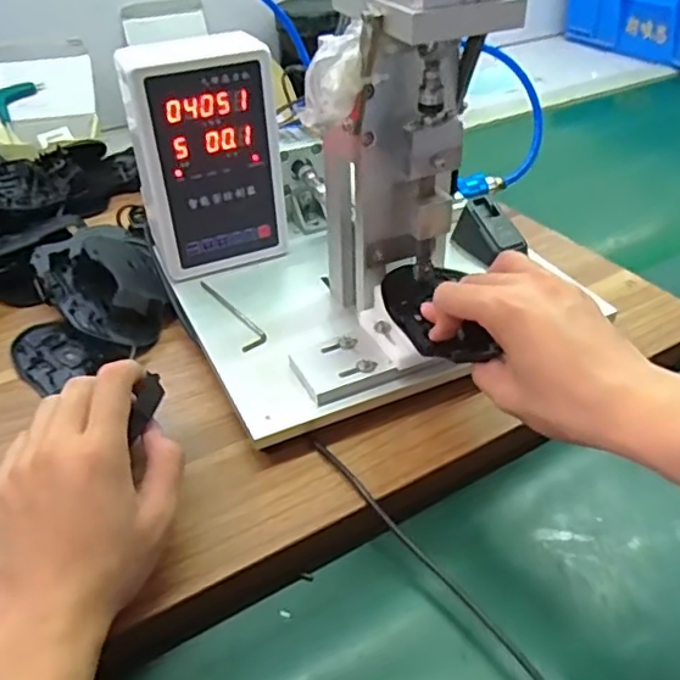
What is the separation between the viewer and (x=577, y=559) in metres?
0.424

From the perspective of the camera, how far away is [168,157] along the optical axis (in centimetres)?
53.3

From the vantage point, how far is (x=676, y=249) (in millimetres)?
1374

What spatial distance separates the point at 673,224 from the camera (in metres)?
1.362

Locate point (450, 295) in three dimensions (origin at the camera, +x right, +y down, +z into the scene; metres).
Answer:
(0.065, -0.026, 0.404)

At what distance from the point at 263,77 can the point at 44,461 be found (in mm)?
334

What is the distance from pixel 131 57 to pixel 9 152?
396 mm

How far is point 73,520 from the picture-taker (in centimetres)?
34.2

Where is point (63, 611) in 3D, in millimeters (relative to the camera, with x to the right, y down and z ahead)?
(-131, 128, 326)

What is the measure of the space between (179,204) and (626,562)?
415mm

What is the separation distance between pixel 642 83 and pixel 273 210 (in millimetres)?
921

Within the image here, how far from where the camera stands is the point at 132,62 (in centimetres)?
49.6

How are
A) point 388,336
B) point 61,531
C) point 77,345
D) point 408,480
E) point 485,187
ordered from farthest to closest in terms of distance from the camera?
point 485,187, point 77,345, point 388,336, point 408,480, point 61,531

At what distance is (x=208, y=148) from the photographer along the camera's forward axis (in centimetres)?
54.2

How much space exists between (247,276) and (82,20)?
0.611m

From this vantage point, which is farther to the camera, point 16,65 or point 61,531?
point 16,65

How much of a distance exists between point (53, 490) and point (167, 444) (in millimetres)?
63

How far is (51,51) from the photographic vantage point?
36.48 inches

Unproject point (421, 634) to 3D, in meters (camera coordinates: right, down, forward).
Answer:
(0.046, 0.168, 0.392)

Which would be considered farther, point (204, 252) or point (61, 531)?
point (204, 252)

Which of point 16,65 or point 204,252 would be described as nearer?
point 204,252

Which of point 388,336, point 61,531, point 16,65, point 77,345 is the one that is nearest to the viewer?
point 61,531

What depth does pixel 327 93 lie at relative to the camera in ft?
1.336
